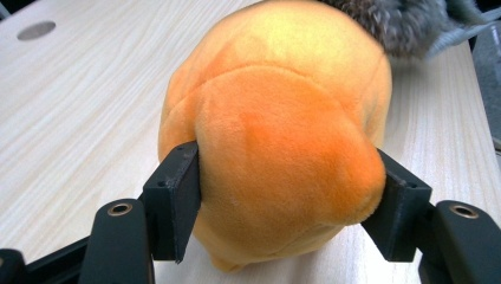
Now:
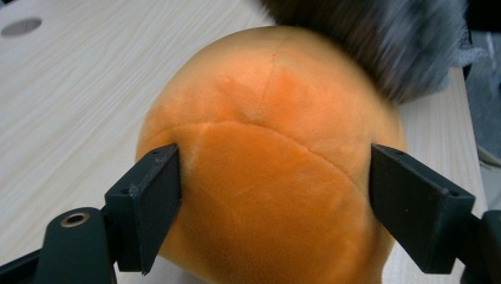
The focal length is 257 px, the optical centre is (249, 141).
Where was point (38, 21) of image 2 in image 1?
[52, 24]
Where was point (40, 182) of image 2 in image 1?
[69, 172]
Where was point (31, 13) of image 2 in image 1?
[44, 17]
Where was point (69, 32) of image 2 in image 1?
[82, 33]
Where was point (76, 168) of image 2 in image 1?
[101, 158]
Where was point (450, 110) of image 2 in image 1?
[460, 89]
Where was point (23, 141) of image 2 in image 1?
[49, 135]
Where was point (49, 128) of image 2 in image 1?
[72, 122]
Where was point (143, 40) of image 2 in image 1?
[155, 37]
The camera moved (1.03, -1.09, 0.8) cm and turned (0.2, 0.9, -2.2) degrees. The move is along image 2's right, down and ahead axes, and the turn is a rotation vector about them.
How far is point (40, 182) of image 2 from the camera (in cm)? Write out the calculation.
In image 1: (69, 172)
Lens distortion: small
Corrected for the turn = (69, 172) rotated by (-0.2, -0.9, 2.2) degrees = (62, 166)
Parallax in x = 62 - 40 = 22 px
Pixels from centre = 62 - 249 = -187 px
Depth = (focal length * move right - pixels from centre * move ahead) / parallax = (257 * 1.03 - (-187) * 0.8) / 22 = (264.71 - (-149.6)) / 22 = 414.31 / 22 = 18.8 cm
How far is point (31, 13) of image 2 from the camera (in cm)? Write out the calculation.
In image 1: (44, 17)
Lens distortion: small
Corrected for the turn = (44, 17) rotated by (-0.2, -0.9, 2.2) degrees = (43, 9)
Parallax in x = 43 - 31 = 12 px
Pixels from centre = 43 - 249 = -206 px
Depth = (focal length * move right - pixels from centre * move ahead) / parallax = (257 * 1.03 - (-206) * 0.8) / 12 = (264.71 - (-164.8)) / 12 = 429.51 / 12 = 35.8 cm
